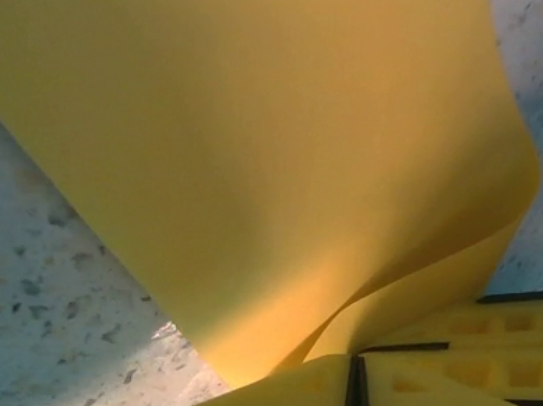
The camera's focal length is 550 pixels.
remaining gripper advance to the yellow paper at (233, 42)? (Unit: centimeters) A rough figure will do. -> 2
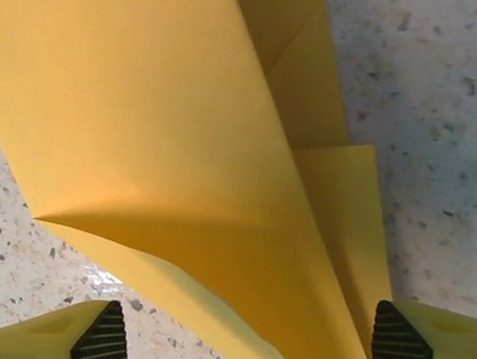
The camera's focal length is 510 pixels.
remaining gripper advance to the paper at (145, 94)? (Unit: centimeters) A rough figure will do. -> 5
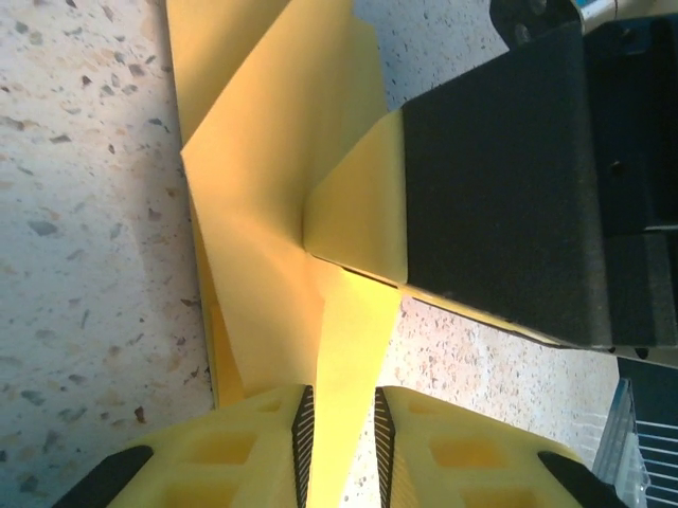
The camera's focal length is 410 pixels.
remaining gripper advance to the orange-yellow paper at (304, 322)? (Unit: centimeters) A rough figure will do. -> 3
